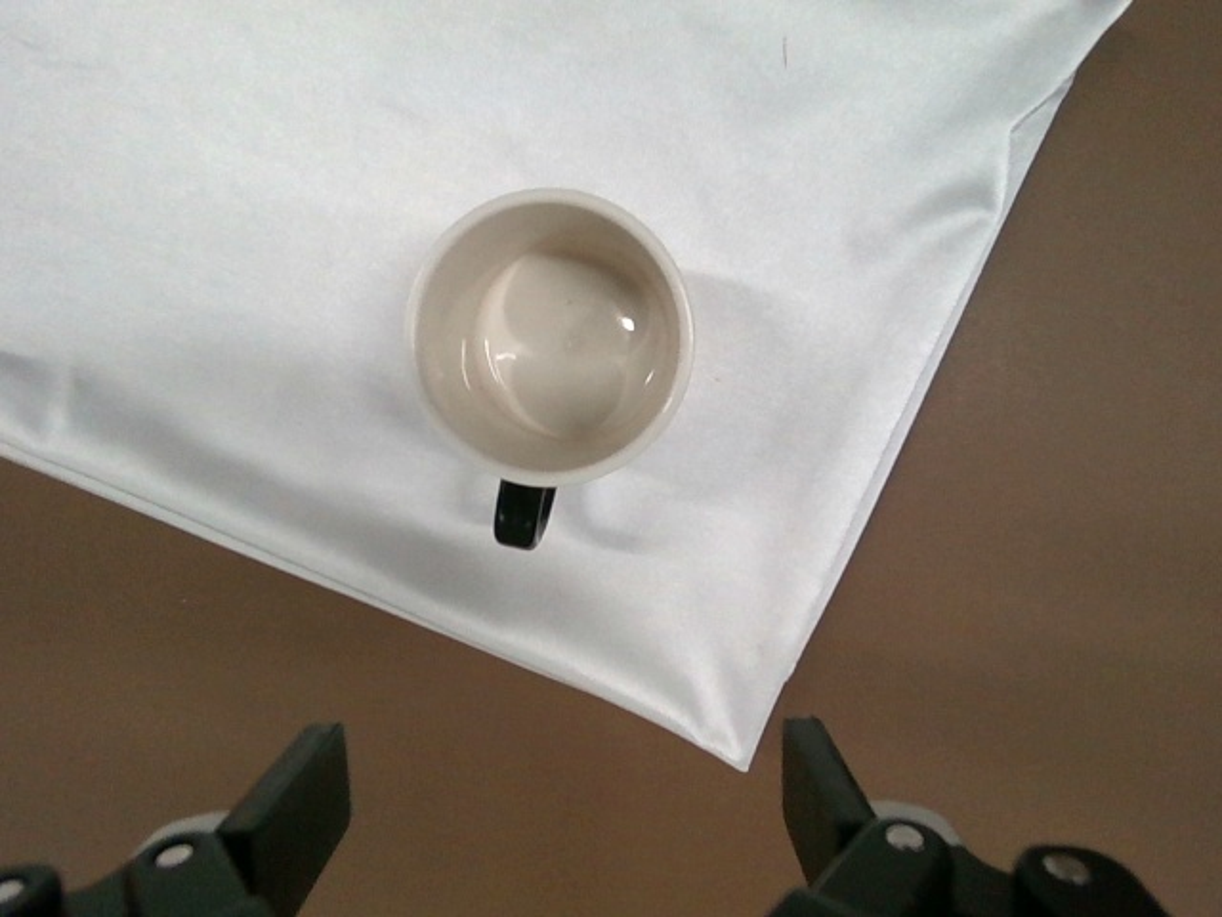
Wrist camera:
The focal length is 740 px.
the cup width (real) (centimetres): 9.7
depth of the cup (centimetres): 32.0
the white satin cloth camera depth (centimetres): 31.9
